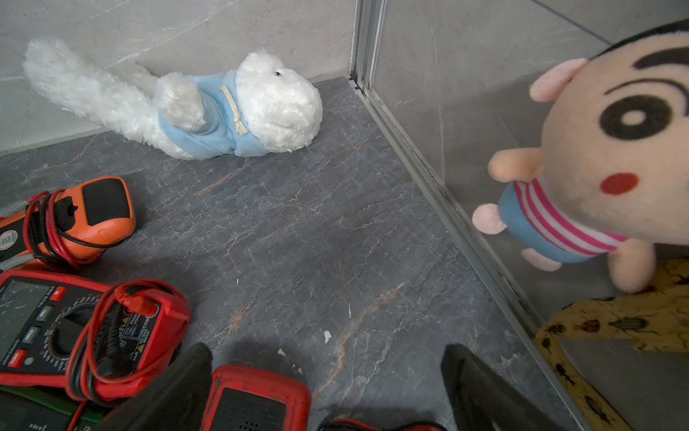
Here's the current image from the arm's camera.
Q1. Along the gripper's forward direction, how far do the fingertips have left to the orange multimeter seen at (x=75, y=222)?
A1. 6.1 inches

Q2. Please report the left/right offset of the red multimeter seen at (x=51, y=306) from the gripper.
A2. left by 9.4 inches

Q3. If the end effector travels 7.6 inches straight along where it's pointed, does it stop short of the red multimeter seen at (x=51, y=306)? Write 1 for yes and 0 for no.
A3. 0

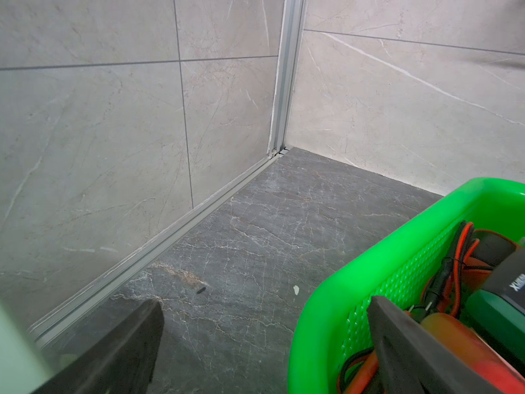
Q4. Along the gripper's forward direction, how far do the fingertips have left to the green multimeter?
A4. 0.8 inches

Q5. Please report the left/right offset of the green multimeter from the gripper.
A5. right by 5.7 inches

